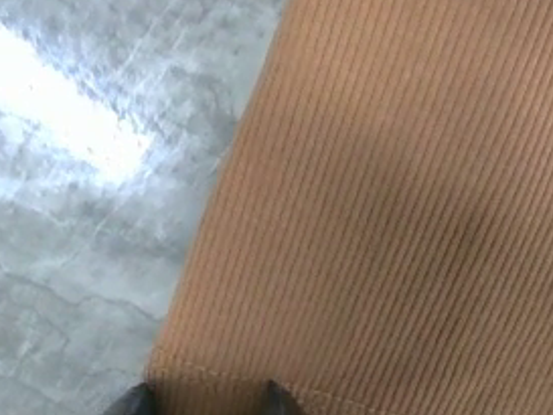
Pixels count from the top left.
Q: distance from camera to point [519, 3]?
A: Point [519, 3] sits about 5.3in away.
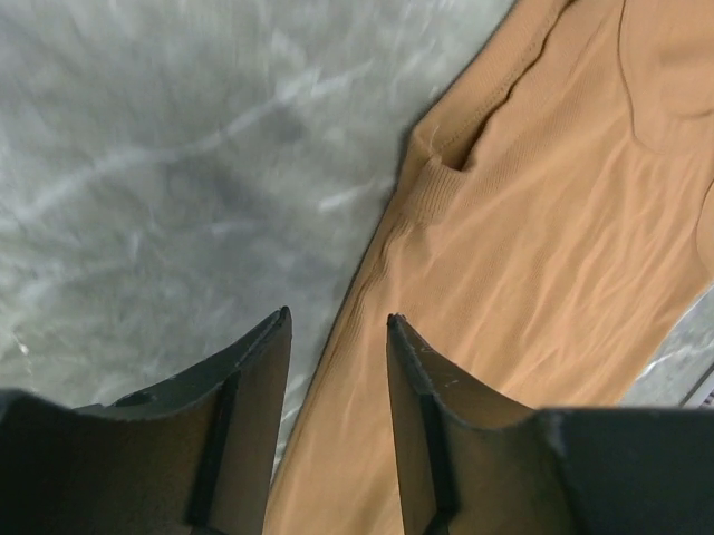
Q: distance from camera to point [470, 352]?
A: Point [470, 352] sits about 10.7in away.
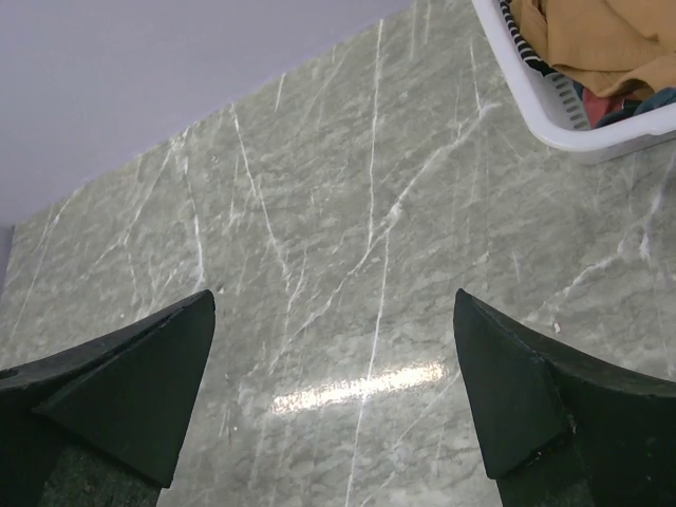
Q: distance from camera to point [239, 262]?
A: Point [239, 262] sits about 19.9in away.
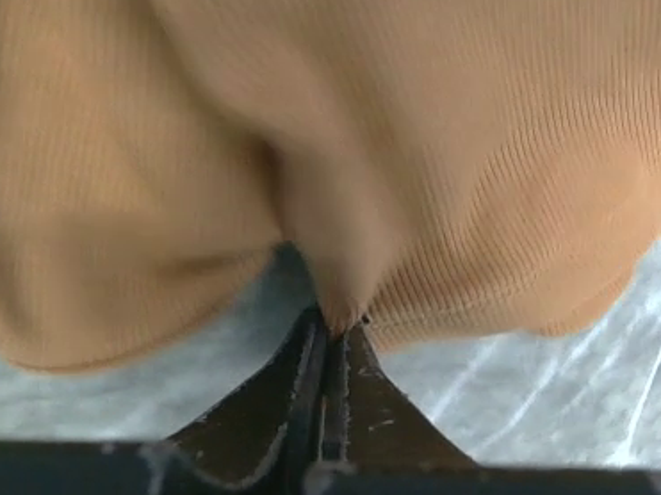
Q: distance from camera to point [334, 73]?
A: Point [334, 73] sits about 4.7in away.
